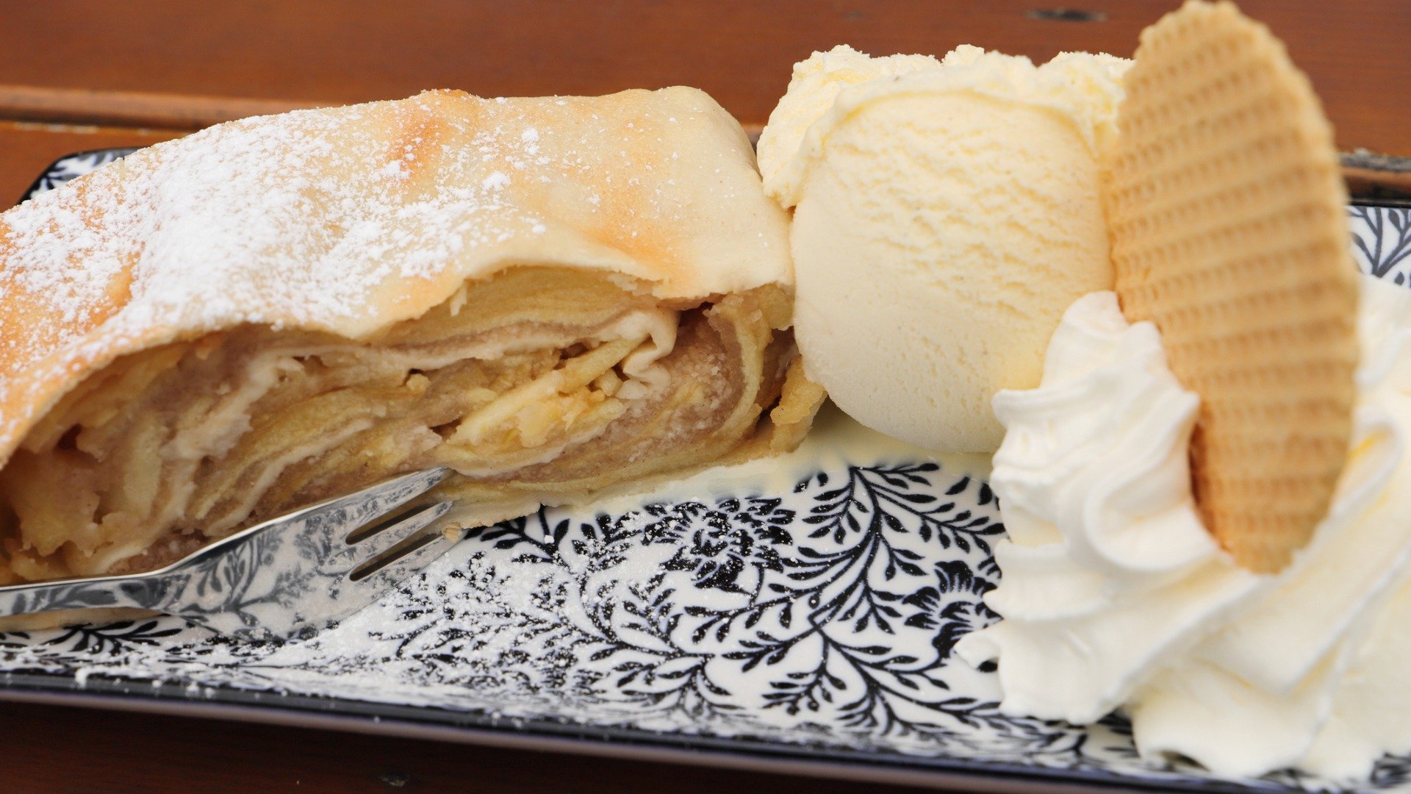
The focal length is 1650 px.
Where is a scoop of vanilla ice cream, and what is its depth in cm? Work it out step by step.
Pixel: (940, 225)
Opposite edges: (895, 437), (977, 50)
Size in the image = √((977 - 895)² + (437 - 50)²) = 396 px
Physical size ≈ 5.6 cm
Depth = focal length × physical size / size in the image = 1650 × 5.6 / 396 = 23.3 cm
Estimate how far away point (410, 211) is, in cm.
23.8
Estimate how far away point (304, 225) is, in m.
0.234
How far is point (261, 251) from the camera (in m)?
0.228
